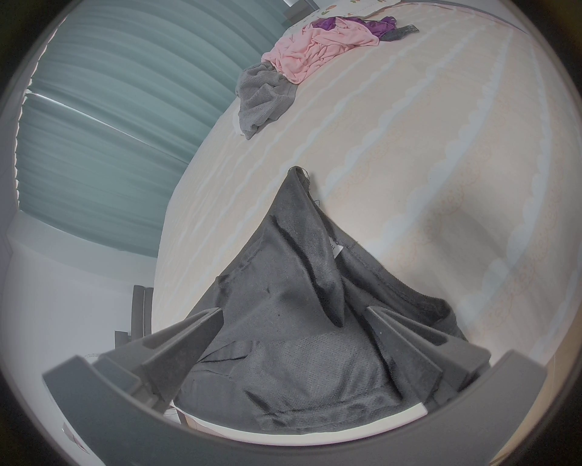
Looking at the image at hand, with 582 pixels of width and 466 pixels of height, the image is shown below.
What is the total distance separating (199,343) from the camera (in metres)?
0.062

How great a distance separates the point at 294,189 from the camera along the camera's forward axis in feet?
0.484

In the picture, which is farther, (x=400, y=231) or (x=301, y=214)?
(x=301, y=214)

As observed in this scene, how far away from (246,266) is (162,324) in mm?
568

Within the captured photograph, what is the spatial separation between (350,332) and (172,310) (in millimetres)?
513

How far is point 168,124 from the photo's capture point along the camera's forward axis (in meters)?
0.955

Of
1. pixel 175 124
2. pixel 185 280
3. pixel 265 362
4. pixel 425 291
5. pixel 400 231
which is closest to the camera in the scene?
pixel 425 291

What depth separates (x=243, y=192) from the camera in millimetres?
255

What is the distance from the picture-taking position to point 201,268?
0.940 feet

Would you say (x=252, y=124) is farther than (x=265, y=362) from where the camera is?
Yes

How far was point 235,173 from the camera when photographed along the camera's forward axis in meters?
0.303

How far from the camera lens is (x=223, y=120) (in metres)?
0.710

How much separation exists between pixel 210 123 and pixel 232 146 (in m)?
1.167

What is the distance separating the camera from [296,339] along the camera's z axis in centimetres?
11.4

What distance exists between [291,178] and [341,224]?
6.6 cm

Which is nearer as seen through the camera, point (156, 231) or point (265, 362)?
point (265, 362)

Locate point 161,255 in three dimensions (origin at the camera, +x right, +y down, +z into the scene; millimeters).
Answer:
(-713, 122, 709)

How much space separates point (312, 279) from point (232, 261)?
0.131 metres

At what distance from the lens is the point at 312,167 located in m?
0.173

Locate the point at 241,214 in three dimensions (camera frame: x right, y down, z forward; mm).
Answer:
(-79, -29, 240)

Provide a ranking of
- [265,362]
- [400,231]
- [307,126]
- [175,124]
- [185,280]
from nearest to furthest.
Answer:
[400,231], [265,362], [307,126], [185,280], [175,124]

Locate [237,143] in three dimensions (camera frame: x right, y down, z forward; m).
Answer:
(-0.142, -0.238, 0.368)

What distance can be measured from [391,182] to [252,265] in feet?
0.519
